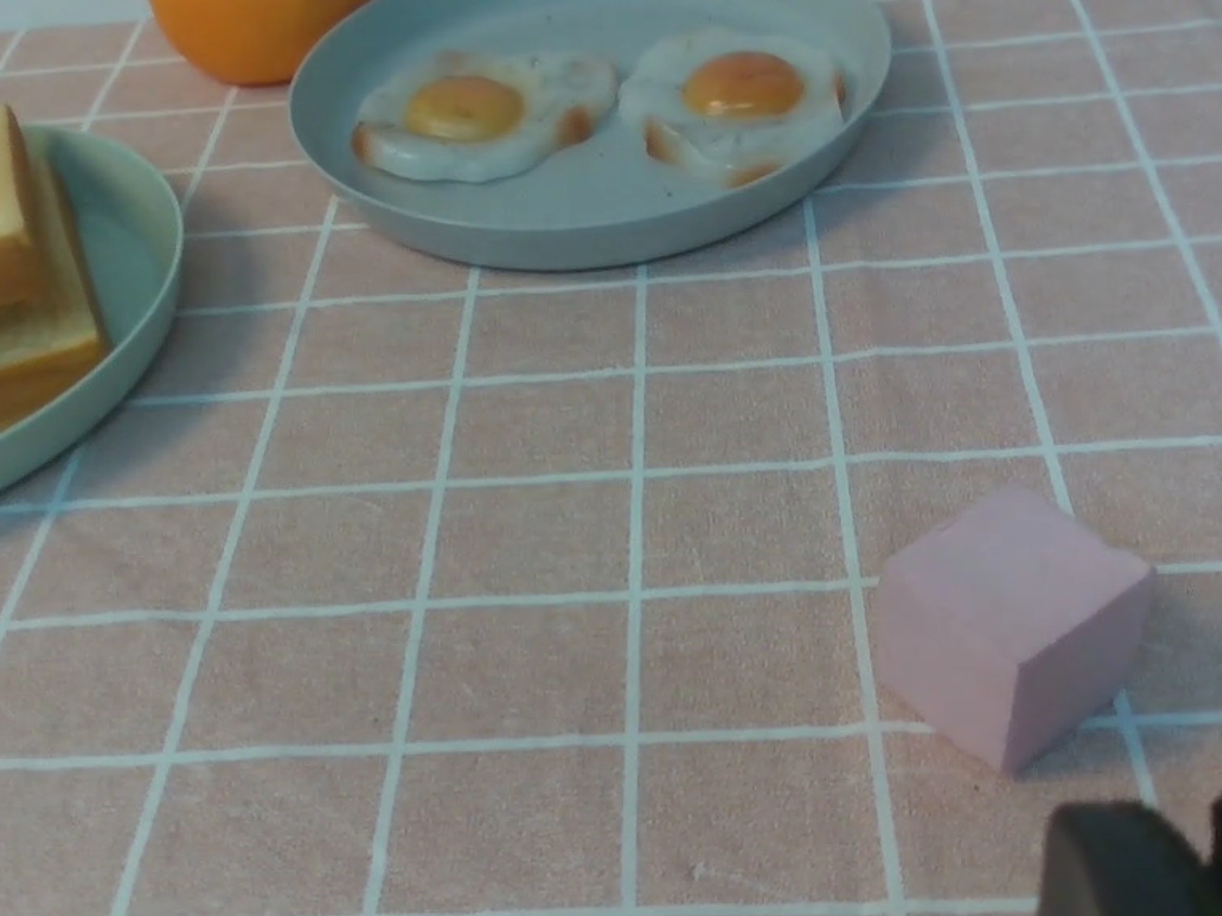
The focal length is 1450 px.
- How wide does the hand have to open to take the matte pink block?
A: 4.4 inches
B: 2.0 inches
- B
